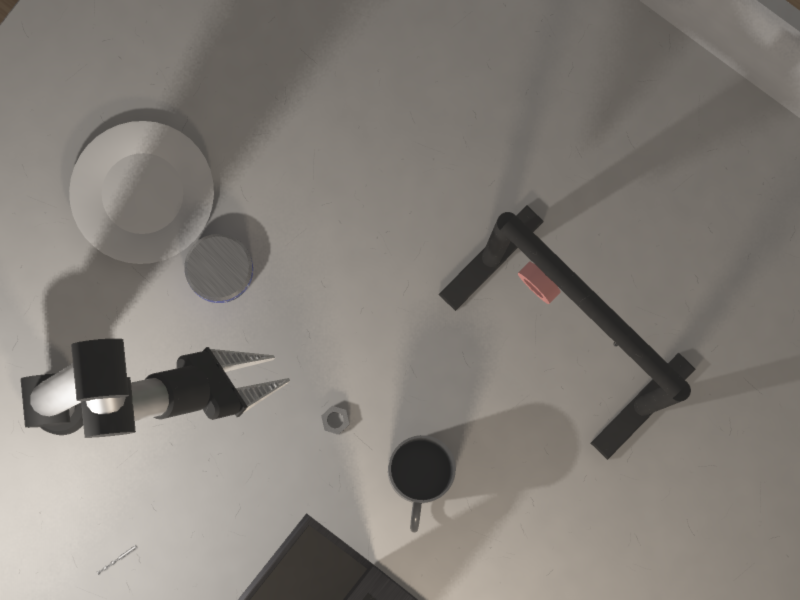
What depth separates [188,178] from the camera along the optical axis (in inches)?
109.89

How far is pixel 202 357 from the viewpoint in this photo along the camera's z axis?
2.445 metres

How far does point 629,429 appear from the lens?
276.4 cm

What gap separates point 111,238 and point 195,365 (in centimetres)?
40.5

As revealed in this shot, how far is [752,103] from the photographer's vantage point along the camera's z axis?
2821 mm

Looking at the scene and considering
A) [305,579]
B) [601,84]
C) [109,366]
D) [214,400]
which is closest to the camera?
[109,366]

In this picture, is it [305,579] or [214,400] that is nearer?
[214,400]

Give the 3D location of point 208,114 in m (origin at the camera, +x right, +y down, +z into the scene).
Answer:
(-0.244, -0.237, 2.808)

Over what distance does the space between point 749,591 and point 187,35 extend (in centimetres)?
100.1

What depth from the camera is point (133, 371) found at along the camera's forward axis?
2774 millimetres

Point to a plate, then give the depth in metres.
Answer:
[141, 192], 2.793 metres

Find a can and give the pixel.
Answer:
[218,268]

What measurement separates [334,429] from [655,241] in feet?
1.552

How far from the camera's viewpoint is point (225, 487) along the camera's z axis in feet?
9.057

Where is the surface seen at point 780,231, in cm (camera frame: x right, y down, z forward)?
(48.5, -8.7, 280.4)

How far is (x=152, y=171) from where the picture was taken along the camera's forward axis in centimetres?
279.6

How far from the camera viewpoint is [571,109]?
281.6 centimetres

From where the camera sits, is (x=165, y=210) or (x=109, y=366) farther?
(x=165, y=210)

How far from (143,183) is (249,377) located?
0.281m
